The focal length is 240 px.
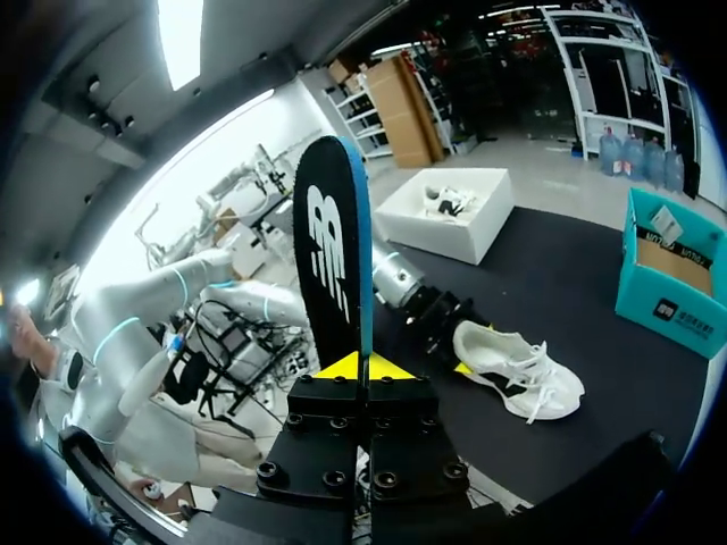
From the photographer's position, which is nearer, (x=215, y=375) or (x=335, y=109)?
(x=215, y=375)

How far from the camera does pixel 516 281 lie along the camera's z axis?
0.513m

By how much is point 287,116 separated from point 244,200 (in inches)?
75.48

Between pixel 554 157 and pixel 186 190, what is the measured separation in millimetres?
5664

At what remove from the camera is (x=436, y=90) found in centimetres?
263.0

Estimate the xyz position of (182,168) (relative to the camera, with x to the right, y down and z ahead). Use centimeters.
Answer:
(-332.0, -179.7, 315.1)

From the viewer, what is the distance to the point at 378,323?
0.654 m

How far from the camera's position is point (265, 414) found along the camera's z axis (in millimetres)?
1497

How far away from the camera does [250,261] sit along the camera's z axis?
3.484 m

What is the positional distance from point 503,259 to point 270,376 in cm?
190.2

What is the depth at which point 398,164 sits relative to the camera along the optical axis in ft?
12.110

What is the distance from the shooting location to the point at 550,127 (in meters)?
2.376

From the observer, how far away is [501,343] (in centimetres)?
37.3

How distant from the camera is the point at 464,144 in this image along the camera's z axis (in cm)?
295.7

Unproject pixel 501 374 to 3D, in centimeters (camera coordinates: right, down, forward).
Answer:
(22.7, 17.8, 32.7)

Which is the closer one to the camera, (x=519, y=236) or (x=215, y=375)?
(x=519, y=236)

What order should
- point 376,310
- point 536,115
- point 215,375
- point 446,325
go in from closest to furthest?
point 446,325 → point 376,310 → point 215,375 → point 536,115

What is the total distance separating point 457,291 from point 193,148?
475.5 cm

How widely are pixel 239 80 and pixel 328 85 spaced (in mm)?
1931

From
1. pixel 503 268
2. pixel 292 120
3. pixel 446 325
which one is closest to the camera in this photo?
pixel 446 325

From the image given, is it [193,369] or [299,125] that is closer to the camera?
[193,369]

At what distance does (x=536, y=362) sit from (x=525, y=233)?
464mm

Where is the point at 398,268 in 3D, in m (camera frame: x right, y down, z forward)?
(0.063, 0.002, 0.462)
